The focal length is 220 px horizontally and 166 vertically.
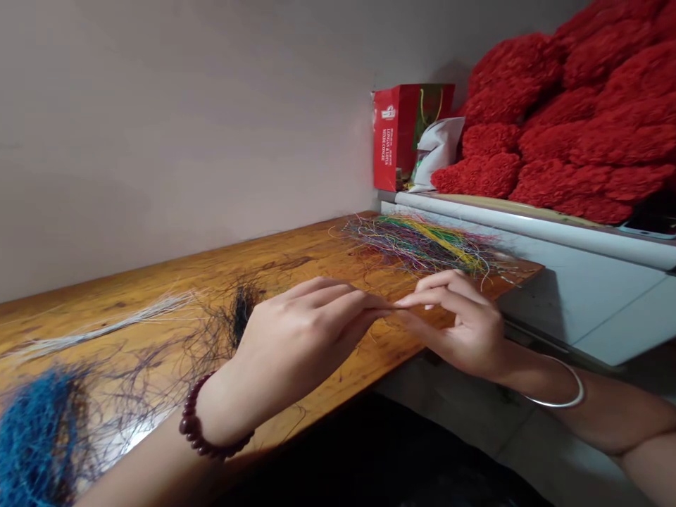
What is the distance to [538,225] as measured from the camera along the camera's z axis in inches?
21.33

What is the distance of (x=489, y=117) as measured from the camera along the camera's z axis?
0.62 meters

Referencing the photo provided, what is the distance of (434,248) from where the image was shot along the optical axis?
0.55 metres

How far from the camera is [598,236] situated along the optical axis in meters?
0.48

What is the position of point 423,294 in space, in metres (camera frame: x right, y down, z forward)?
(0.070, 0.044, 0.177)

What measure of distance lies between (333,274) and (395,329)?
0.800 feet

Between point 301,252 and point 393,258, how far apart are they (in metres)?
0.29

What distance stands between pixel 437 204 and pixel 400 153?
0.921 ft

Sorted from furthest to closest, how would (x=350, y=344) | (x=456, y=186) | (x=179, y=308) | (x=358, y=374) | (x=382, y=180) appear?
(x=382, y=180), (x=456, y=186), (x=179, y=308), (x=358, y=374), (x=350, y=344)

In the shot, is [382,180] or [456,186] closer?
[456,186]

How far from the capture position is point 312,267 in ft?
2.05

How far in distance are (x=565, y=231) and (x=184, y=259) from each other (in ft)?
3.55

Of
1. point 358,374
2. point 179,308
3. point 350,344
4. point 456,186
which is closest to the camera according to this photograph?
point 350,344

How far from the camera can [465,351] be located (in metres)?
0.17

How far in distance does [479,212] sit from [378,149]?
1.622 ft

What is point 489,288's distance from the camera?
482mm

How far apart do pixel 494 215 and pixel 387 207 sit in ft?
1.49

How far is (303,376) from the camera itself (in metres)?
0.14

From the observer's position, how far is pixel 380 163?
2.882ft

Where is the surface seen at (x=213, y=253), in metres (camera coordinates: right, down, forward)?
(-0.416, 0.000, 0.760)

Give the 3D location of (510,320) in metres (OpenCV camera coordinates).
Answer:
(0.590, 0.301, 0.730)

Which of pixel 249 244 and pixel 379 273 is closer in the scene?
pixel 379 273

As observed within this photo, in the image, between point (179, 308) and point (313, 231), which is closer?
point (179, 308)
